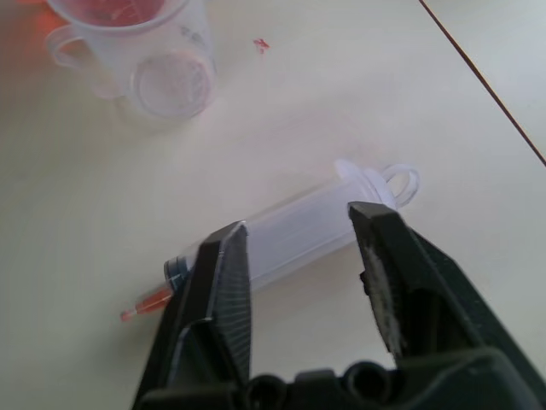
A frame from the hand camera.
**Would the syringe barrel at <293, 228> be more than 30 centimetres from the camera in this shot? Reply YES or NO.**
NO

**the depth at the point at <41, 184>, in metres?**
about 0.210 metres

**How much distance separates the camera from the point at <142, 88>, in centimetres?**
about 20.5 centimetres

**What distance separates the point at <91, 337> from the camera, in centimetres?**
about 18.7 centimetres

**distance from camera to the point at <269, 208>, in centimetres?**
about 21.1 centimetres

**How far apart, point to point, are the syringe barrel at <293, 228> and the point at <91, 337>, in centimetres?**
about 12.9 centimetres

